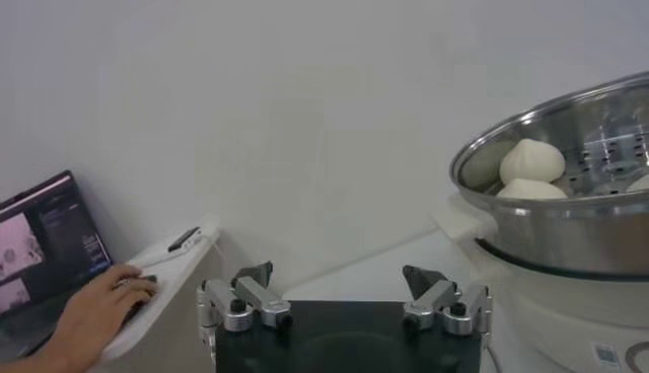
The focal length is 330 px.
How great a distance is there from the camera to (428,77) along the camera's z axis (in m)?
0.62

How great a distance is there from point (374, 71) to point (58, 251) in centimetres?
77.3

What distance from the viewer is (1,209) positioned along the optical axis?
0.72 m

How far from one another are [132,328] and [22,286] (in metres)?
0.53

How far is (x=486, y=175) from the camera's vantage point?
45.0 centimetres

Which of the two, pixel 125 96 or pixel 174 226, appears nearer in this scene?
pixel 125 96

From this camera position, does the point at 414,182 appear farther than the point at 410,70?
Yes

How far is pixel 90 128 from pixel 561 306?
840 millimetres

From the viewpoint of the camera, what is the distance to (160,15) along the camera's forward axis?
616 millimetres

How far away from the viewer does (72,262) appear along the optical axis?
2.383 ft

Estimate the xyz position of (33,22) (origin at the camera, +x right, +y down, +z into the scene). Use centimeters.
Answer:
(-55.8, -31.5, 63.3)

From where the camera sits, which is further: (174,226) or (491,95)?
(174,226)

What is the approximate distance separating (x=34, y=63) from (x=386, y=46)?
690 mm

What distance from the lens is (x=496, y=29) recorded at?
0.59m

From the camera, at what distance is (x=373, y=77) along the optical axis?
626mm

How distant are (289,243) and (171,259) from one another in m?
0.24

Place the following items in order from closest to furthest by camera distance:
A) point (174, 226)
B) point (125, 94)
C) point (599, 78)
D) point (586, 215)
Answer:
1. point (586, 215)
2. point (599, 78)
3. point (125, 94)
4. point (174, 226)

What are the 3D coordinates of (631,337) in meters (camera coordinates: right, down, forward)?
(0.257, 0.125, 0.279)

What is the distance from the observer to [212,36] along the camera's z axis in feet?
2.04

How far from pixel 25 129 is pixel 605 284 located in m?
0.98

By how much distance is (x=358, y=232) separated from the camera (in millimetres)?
723

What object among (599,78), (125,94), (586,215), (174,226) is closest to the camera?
(586,215)

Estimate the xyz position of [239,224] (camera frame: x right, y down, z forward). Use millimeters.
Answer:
(-190, 81, 735)
